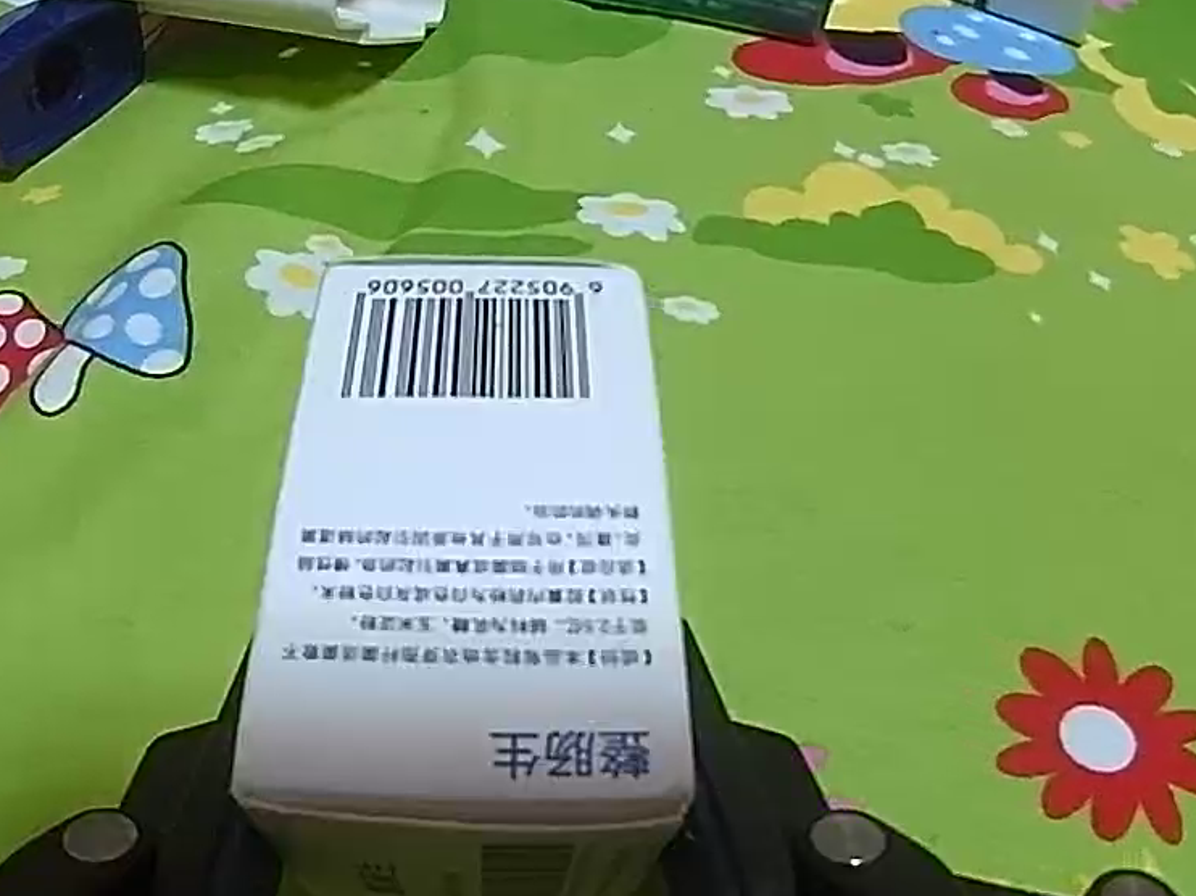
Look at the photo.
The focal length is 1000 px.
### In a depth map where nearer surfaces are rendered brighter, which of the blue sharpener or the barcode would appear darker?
The blue sharpener

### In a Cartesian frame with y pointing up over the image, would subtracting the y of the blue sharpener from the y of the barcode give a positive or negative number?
Negative

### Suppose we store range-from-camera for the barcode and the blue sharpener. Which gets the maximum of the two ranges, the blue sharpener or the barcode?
The blue sharpener

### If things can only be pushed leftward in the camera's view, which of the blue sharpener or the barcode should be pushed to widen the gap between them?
The blue sharpener

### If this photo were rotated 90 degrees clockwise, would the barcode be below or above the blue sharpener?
Below

